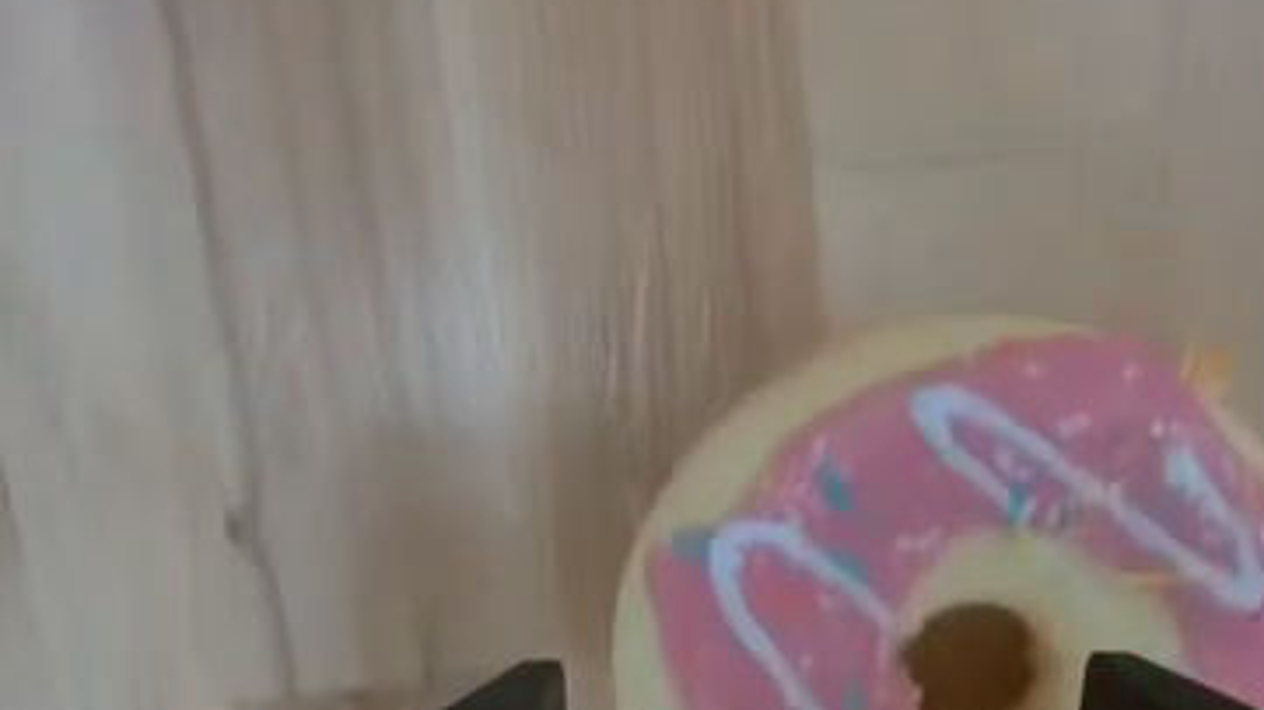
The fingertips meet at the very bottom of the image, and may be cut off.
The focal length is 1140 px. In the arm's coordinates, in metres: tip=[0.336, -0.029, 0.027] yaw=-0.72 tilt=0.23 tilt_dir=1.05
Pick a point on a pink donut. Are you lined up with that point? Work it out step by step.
Pink donut: at (985, 655)
Spot straight below the gripper: (838, 687)
Gap right in the image ≈ 0.017 m
Gap up in the image ≈ 0.000 m
Image right, in the arm's axes = (cos(yaw), sin(yaw)) = (cos(-0.72), sin(-0.72)) = (0.752, -0.659)
Image up, in the arm's axes = (-sin(yaw), cos(yaw)) = (0.659, 0.752)
Move = gap right · image right + gap up · image up = 0.017 · (0.752, -0.659) + 0.000 · (0.659, 0.752) = (0.013, -0.011) m
Goal = tip + move = (0.336, -0.029) + (0.013, -0.011) = (0.349, -0.040) m
Length of the move = √(0.013² + (-0.011)²) = 0.017 m
Lined up (within 0.02 m)? 0.017 < 0.02, so yes
